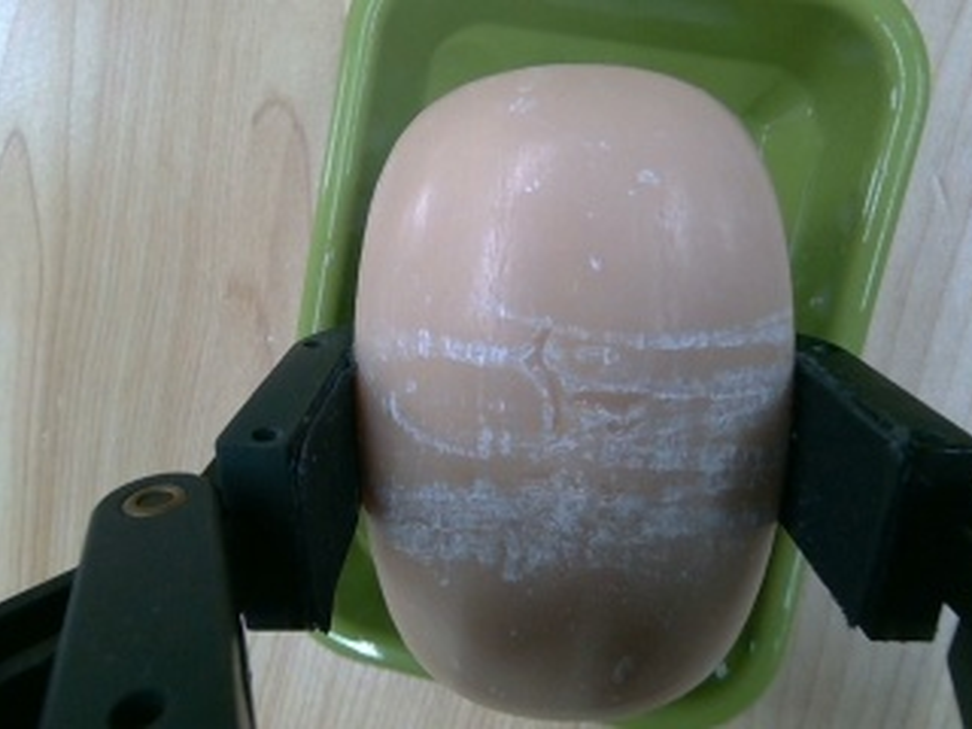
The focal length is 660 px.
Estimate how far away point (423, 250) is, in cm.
6.9
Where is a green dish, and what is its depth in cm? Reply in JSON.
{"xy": [815, 65], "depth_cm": 11.0}
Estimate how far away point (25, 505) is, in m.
0.162
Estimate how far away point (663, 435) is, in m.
0.068
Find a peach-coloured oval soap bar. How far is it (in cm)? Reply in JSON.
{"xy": [578, 329], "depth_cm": 6.6}
